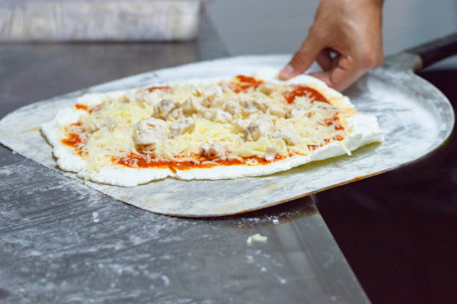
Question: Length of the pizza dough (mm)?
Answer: 317 mm

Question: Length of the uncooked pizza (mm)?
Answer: 338 mm

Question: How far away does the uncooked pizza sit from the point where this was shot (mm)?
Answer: 729 mm

